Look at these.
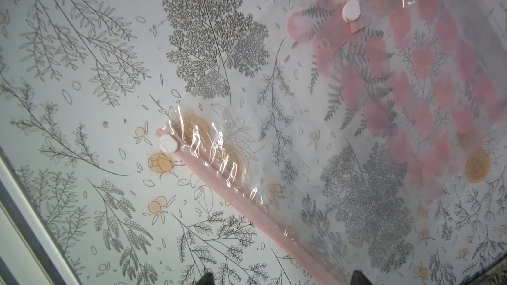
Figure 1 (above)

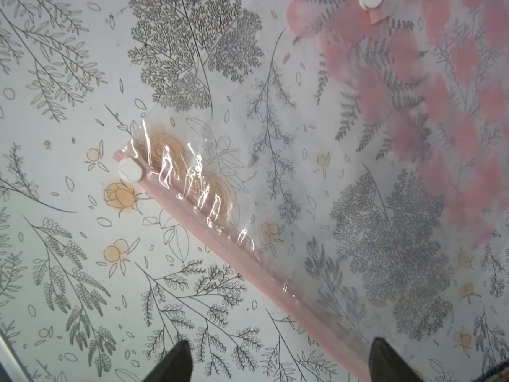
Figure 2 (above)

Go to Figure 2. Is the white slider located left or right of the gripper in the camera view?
left

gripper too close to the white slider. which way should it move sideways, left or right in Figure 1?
right

